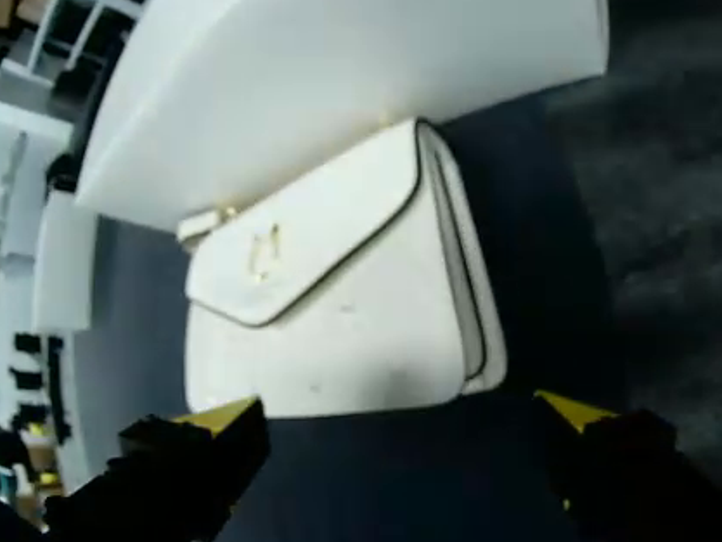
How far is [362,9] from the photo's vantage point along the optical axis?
128 mm

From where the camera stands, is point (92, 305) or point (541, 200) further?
point (92, 305)

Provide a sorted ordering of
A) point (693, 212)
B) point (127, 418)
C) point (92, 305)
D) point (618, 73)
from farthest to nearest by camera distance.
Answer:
point (92, 305), point (127, 418), point (618, 73), point (693, 212)

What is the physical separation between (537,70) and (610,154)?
0.063 meters

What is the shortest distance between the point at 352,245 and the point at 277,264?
48 millimetres

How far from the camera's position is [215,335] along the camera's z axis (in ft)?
0.702

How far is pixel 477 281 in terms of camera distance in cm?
14.4

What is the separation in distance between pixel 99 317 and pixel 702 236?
0.873 m

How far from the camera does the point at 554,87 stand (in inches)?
6.64

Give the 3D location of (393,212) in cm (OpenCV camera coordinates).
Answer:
(1.3, -2.4, 14.8)

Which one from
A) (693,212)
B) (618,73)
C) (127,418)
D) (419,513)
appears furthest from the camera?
(127,418)

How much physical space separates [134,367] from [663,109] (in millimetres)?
637

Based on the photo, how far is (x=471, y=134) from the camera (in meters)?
0.197

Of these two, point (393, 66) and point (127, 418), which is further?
point (127, 418)

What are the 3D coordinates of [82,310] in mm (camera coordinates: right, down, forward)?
(-652, 95, 671)

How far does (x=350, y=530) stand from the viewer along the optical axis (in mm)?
208

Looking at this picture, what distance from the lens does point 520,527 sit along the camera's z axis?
147 mm

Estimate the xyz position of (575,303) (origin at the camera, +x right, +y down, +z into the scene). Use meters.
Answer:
(0.101, 0.016, 0.153)

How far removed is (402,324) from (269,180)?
183 mm

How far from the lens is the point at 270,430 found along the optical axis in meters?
0.263

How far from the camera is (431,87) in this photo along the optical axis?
18.5cm

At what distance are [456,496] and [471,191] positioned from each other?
17.2 centimetres

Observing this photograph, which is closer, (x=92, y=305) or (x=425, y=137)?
(x=425, y=137)
